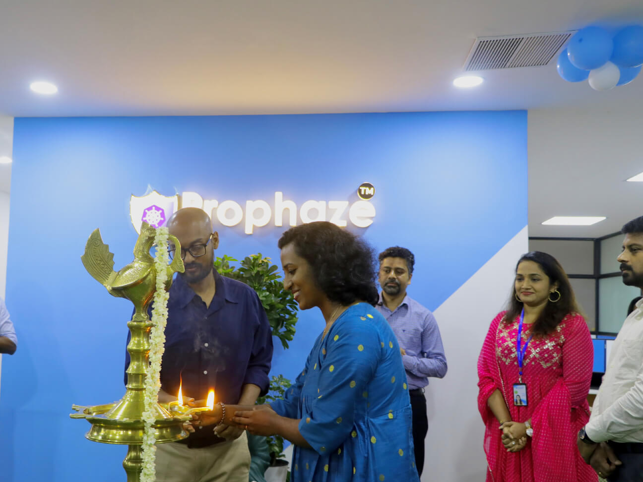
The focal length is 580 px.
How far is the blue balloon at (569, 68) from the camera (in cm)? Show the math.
Endpoints: (559, 54), (586, 79)
Actual size ≈ 21.3 cm
Apparent size = √((586 - 559)² + (79 - 54)²) = 37 px
Distance = focal length × actual size / apparent size = 580 × 21.3 / 37 = 333.9 cm
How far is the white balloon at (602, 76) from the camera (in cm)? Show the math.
Endpoints: (589, 84), (619, 69)
Actual size ≈ 18.7 cm
Apparent size = √((619 - 589)² + (84 - 69)²) = 34 px
Distance = focal length × actual size / apparent size = 580 × 18.7 / 34 = 319.0 cm
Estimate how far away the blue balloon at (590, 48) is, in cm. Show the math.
Endpoints: (567, 48), (612, 48)
Actual size ≈ 24.7 cm
Apparent size = 612 - 567 = 45 px
Distance = focal length × actual size / apparent size = 580 × 24.7 / 45 = 318.4 cm
